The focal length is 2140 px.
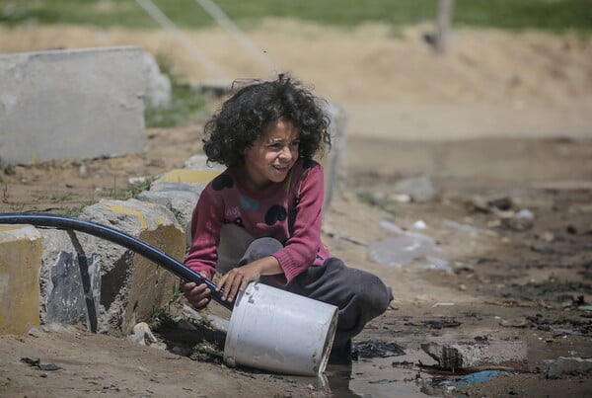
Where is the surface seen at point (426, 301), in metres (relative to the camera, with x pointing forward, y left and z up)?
(11.09, -0.68, -0.53)

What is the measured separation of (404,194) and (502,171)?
14.5 ft

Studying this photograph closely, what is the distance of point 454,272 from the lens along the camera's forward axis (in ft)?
43.0

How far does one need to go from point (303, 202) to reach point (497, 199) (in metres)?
9.88

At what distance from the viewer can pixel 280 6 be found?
38.8m

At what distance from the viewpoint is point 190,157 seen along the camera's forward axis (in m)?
12.4

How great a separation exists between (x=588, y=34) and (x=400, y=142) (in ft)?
36.2

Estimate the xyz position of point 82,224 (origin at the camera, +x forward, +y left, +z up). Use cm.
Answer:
(758, 76, -9)

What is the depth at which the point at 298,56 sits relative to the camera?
31.3 meters

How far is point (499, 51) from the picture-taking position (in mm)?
33469

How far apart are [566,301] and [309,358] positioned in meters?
3.77

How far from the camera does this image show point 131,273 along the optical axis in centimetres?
820

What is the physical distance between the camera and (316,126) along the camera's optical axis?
8.31 m

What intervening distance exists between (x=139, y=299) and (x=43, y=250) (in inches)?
41.6

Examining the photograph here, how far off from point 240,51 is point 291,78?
22.0 m

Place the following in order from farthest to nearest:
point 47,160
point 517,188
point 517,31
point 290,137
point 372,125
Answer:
point 517,31, point 372,125, point 517,188, point 47,160, point 290,137

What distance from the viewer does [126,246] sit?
25.2 feet

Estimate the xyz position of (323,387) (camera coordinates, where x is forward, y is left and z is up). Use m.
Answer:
(7.73, -0.10, -0.68)

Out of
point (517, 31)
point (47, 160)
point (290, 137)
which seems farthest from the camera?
point (517, 31)

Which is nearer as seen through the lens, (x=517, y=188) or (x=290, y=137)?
(x=290, y=137)

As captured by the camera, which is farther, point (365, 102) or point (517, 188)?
point (365, 102)

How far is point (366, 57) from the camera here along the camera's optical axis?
31937mm
